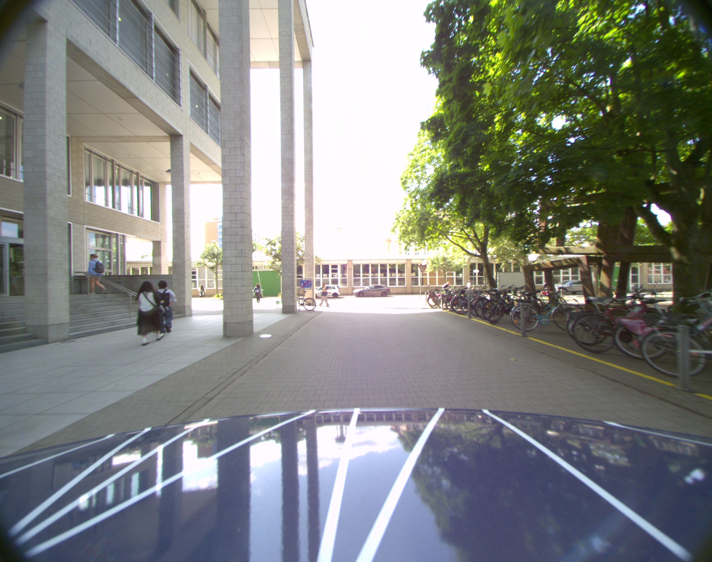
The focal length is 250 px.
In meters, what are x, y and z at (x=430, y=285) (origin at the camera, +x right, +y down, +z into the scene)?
(9.68, 0.24, 33.23)

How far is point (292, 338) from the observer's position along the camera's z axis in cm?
756

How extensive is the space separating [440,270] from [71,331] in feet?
107

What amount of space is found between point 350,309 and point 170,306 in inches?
379

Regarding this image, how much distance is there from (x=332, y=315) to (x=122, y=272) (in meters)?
13.8

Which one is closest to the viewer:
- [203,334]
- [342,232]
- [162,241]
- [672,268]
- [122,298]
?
[672,268]

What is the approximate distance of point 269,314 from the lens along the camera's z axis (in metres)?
13.1

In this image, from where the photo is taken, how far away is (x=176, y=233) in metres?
12.2

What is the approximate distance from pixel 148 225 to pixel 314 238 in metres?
10.9

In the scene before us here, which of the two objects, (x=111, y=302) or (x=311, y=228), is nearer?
(x=111, y=302)

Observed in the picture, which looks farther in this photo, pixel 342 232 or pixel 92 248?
pixel 342 232

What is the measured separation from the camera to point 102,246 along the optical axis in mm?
14409

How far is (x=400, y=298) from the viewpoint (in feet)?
89.6

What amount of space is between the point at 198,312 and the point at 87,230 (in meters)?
6.63

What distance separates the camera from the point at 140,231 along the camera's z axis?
52.4 ft

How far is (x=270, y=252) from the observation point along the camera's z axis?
28685mm

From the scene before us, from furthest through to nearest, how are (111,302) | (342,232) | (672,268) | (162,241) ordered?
(342,232) → (162,241) → (111,302) → (672,268)

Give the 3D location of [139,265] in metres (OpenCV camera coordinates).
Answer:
(-28.56, -2.45, 32.86)

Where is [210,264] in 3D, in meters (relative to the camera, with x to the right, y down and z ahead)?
(-19.28, -2.55, 32.72)

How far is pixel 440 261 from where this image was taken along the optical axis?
2935 centimetres

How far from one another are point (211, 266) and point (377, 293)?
22.7m

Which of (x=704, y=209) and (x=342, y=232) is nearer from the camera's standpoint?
(x=704, y=209)

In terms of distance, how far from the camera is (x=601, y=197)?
14.3 feet
